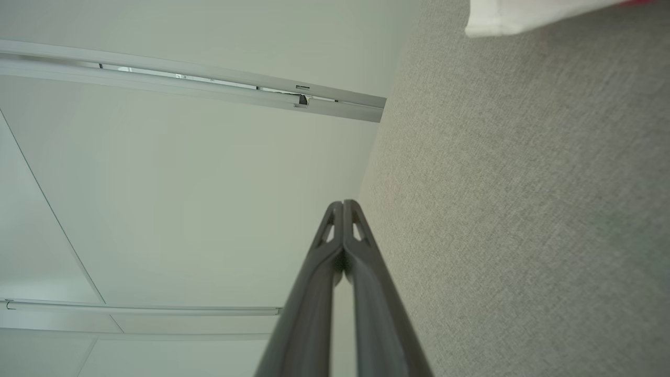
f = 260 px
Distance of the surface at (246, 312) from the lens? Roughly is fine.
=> In this image, the depth of the surface at (246, 312) is roughly 120 centimetres.
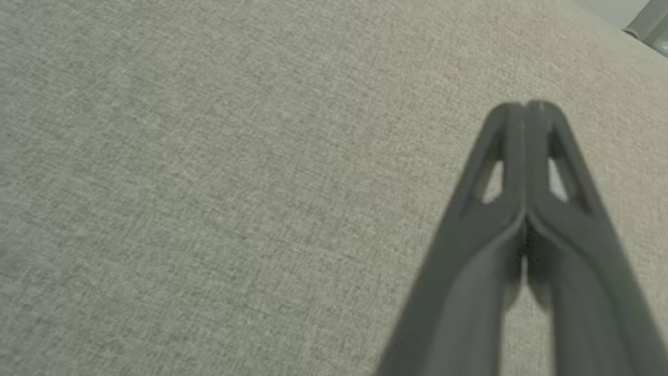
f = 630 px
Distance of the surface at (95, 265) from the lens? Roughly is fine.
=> In this image, the depth of the surface at (95, 265) is roughly 21 centimetres.
